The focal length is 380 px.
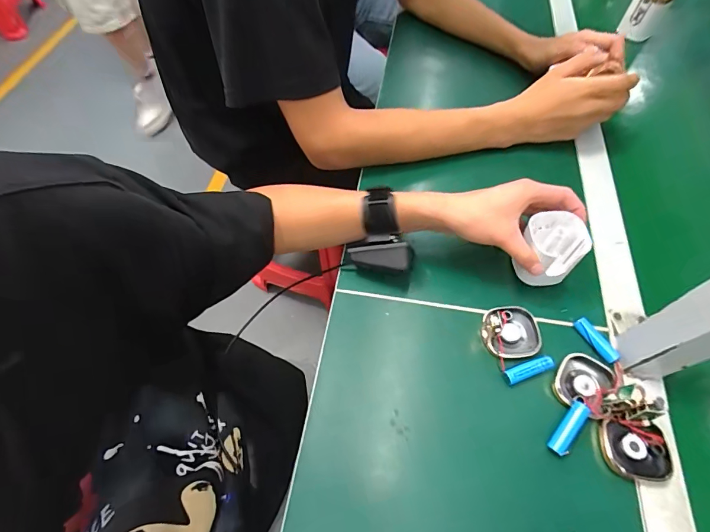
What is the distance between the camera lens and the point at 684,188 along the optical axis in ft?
2.576

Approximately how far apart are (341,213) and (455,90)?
0.489 metres

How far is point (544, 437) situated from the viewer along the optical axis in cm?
35.2

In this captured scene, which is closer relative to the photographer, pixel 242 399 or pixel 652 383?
pixel 652 383

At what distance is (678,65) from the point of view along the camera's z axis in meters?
0.829

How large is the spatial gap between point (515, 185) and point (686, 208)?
2.206 ft

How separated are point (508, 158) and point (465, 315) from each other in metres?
0.266

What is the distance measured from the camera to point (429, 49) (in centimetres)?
71.9

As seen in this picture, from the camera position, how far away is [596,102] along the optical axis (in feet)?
1.600

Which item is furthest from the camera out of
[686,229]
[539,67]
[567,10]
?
[567,10]

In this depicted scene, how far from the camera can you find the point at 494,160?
0.550 metres

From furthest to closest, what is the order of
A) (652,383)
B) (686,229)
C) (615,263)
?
(686,229)
(615,263)
(652,383)

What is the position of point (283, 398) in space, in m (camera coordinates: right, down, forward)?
(-0.094, 0.175, 0.505)

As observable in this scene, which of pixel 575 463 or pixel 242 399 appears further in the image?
pixel 242 399

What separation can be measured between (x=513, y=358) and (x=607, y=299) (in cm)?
13.7

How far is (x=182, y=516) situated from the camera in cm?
33.9

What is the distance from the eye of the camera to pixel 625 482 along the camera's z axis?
1.088ft

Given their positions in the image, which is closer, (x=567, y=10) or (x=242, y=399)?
(x=242, y=399)

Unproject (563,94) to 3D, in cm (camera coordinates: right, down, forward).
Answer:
(26.4, -21.7, 48.5)

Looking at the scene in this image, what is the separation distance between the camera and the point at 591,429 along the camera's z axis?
355 millimetres

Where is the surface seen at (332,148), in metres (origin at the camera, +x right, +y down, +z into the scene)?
(-0.031, -0.160, 0.520)

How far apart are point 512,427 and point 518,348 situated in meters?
0.077

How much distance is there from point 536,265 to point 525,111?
0.789ft
